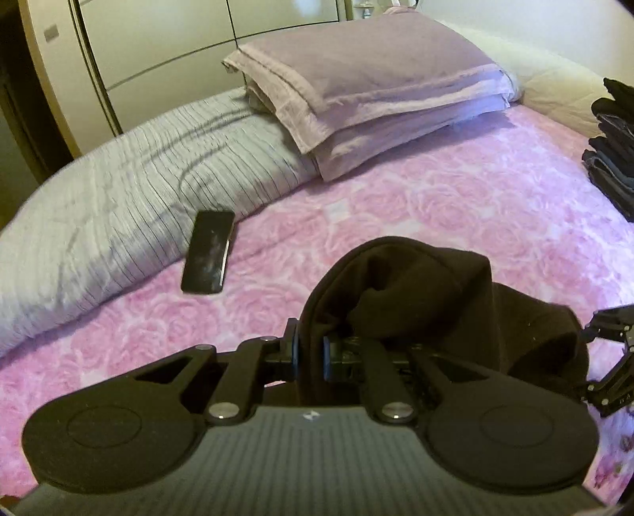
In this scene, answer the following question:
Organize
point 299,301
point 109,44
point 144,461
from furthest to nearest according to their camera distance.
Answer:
1. point 109,44
2. point 299,301
3. point 144,461

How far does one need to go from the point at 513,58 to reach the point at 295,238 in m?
1.245

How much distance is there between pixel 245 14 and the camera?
4.485 ft

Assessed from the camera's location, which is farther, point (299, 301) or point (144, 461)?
point (299, 301)

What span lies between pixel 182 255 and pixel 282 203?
233mm

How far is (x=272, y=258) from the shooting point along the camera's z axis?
518 millimetres

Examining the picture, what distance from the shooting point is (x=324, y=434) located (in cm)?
5.5

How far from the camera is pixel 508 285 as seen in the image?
0.402m

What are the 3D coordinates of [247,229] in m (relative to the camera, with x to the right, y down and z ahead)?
(-0.125, -0.062, 0.578)

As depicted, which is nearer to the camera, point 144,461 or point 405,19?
point 144,461

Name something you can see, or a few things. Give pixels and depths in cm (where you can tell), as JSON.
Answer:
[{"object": "grey striped pillow", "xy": [119, 214], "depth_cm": 52.1}, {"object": "dark phone", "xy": [208, 252], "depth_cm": 52.4}, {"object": "pink rose blanket", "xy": [456, 206], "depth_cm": 53.5}, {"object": "black garment", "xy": [416, 286]}]

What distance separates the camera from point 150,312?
1.569 feet

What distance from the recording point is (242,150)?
0.592m

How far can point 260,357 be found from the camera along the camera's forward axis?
0.092 meters

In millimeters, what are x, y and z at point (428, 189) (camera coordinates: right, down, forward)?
(248, -148, 580)

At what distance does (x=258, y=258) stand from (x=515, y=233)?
0.487 m

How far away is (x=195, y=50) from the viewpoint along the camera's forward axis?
1.387 metres

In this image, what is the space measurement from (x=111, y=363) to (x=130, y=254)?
0.681 ft
